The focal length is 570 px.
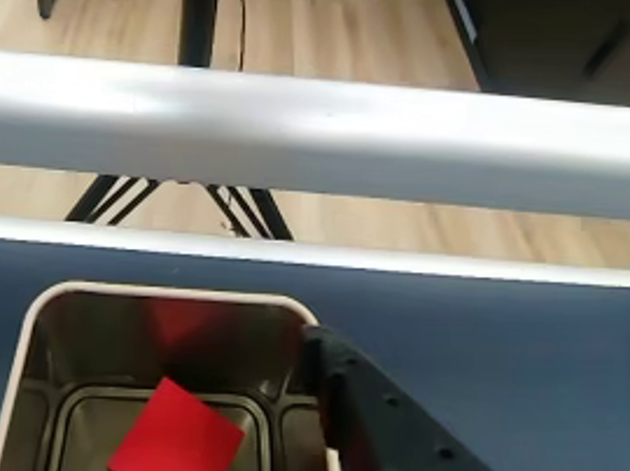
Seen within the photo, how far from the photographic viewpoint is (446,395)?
0.26 m

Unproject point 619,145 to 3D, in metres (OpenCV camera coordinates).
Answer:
(0.106, -0.034, 0.229)

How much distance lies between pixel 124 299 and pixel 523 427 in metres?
0.17

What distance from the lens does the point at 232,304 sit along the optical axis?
0.17 meters

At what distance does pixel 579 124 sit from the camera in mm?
229

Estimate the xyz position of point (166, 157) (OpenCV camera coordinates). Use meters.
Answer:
(-0.054, -0.027, 0.204)

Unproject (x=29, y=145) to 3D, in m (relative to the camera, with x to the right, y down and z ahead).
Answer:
(-0.104, -0.031, 0.194)

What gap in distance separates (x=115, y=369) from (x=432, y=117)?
14.0cm

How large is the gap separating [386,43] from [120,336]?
4.130 ft

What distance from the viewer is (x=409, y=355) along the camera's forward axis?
26.7cm

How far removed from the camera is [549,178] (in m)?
0.23

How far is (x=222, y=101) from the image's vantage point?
19.9cm

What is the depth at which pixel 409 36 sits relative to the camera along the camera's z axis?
1.35 meters

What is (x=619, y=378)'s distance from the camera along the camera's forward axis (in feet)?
0.94

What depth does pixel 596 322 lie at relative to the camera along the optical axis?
0.973 ft
